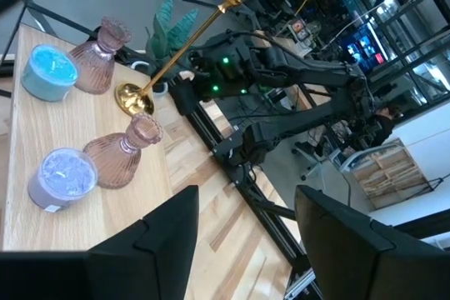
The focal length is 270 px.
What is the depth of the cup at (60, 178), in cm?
24.5
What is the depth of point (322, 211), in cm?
8.2
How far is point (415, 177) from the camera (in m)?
4.590
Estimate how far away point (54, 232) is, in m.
0.263
